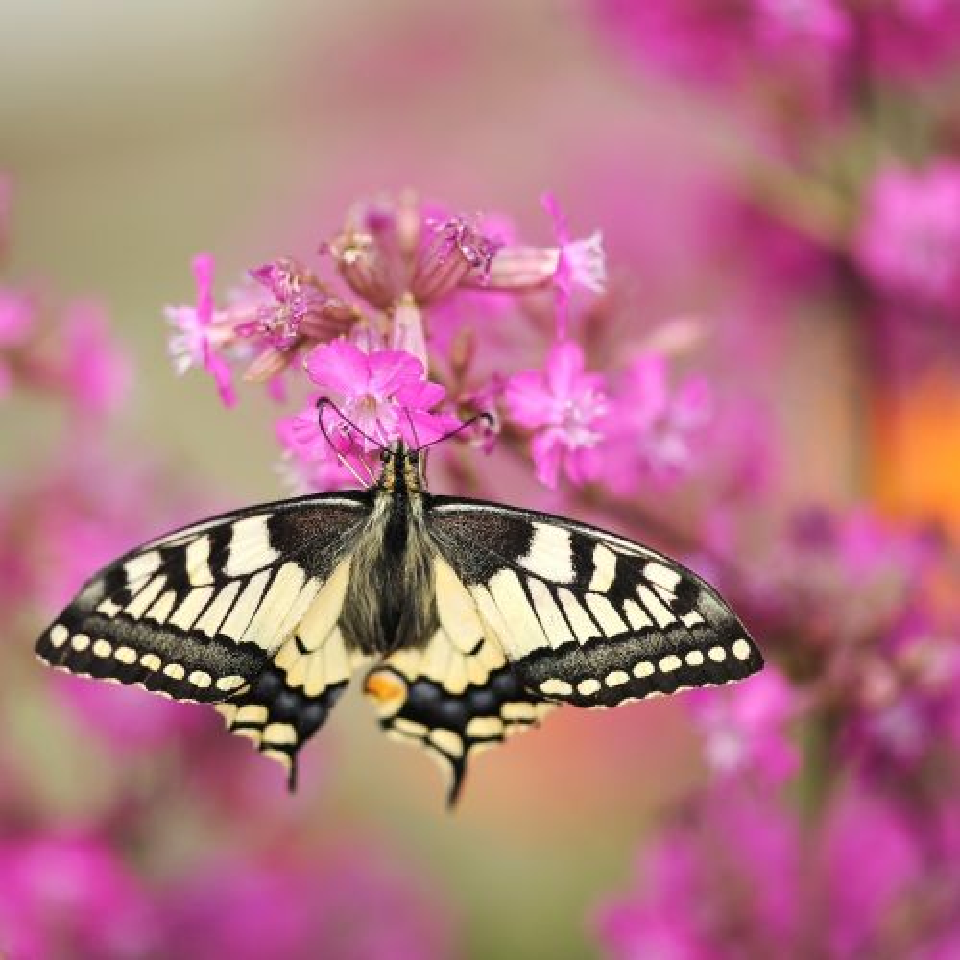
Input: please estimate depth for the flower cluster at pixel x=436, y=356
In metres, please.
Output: The depth is 0.250 metres.
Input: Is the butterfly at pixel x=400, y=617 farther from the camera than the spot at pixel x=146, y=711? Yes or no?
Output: No.
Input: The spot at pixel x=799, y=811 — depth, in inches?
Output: Roughly 11.8 inches.
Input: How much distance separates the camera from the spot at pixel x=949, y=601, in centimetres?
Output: About 29.3 centimetres from the camera.
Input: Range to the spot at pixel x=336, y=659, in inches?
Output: 10.1 inches or so.
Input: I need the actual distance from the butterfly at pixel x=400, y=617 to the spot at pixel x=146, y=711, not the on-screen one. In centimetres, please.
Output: ~7.9 centimetres
